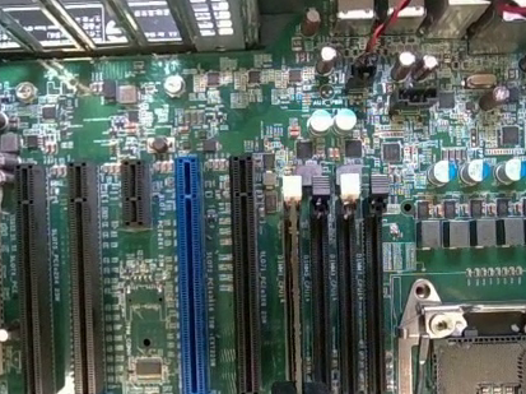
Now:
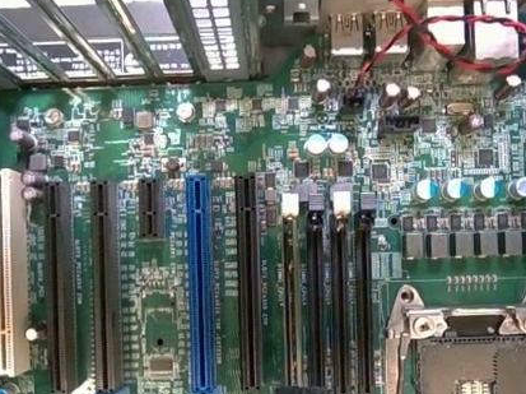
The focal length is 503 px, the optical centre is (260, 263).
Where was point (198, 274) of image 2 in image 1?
[188, 267]
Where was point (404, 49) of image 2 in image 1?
[420, 11]
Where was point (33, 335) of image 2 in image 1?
[5, 336]
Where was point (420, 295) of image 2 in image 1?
[437, 289]
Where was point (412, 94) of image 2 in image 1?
[428, 64]
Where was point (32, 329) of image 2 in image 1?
[3, 329]
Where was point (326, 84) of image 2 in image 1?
[332, 53]
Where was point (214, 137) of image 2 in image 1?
[206, 113]
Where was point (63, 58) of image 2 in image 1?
[36, 25]
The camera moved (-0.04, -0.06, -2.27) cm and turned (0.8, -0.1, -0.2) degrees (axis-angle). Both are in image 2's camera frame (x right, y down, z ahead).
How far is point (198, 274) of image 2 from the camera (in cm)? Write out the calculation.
Same point in image 1: (188, 267)
Lens distortion: small
Corrected for the turn = (188, 267) rotated by (-0.8, 0.1, 0.2) degrees = (189, 274)
Disparity in x = 189 − 198 = -9 px, too small to triangulate
Depth ≈ 21.4 cm
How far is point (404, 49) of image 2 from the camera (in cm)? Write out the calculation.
Same point in image 1: (420, 11)
Lens distortion: small
Corrected for the turn = (420, 11) rotated by (-0.8, 0.1, 0.2) degrees = (421, 20)
Disparity in y = 20 − 49 = -29 px
Pixels from centre = 20 − 263 = -243 px
Depth = (focal length × move down − pixels from centre × move ahead) ÷ disparity = (503 × (-0.06) − (-243) × (-2.27)) ÷ (-29) = (-30.18 − 551.61) ÷ (-29) = -581.79 ÷ (-29) = 20.1 cm
